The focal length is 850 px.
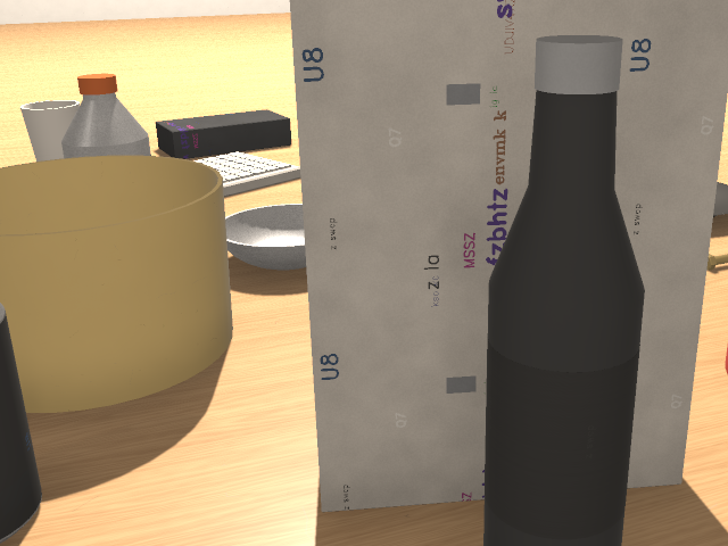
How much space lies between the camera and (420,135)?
35.8cm

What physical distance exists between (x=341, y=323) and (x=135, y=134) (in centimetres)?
39.5

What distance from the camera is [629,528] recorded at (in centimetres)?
40.1

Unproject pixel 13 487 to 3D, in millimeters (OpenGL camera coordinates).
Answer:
(-166, -101, -409)

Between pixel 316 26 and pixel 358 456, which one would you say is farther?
pixel 358 456

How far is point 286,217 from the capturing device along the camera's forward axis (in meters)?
0.82

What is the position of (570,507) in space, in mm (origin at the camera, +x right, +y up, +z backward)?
(81, -92, -329)

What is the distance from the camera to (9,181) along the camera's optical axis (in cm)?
64.6

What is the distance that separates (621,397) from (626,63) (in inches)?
5.54

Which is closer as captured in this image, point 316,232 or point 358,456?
point 316,232

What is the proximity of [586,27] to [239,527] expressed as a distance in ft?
0.92

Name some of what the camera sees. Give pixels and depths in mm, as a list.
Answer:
- bottle (564, 319): 301 mm
- box (223, 133): 1177 mm

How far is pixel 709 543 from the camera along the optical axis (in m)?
0.39

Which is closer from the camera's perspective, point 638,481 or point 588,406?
point 588,406

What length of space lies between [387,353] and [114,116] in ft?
1.35

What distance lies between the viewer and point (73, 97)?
1.70 m

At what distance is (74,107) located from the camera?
105.4 centimetres

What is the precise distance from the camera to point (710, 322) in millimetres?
614
